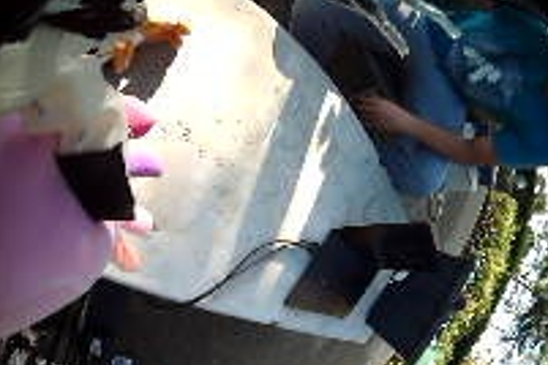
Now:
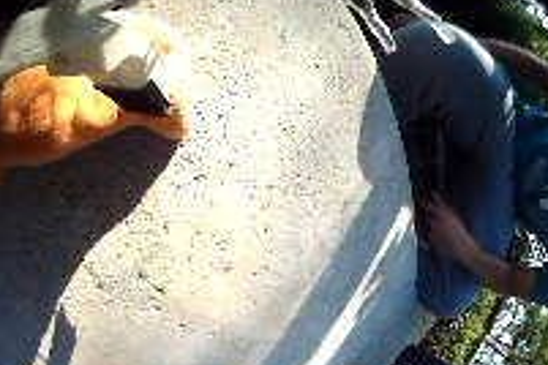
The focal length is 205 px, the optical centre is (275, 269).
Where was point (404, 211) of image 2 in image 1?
[332, 94]
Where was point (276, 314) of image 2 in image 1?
[252, 151]
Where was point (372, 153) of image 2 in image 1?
[287, 64]
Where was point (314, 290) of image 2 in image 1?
[274, 139]
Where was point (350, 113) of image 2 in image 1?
[265, 48]
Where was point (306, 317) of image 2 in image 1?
[274, 158]
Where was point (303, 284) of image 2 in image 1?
[264, 134]
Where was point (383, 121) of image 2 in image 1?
[289, 47]
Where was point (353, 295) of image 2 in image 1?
[308, 150]
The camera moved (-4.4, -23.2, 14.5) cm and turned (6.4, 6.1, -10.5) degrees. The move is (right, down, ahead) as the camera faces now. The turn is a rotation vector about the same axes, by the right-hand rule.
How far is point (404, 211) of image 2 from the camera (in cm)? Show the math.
Match in image 1: (332, 94)
Lens distortion: too large to triangulate
Depth by eye ≈ 26.9 cm
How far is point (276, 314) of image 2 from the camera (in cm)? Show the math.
Match in image 1: (252, 151)
Lens distortion: too large to triangulate
Depth by eye ≈ 21.5 cm
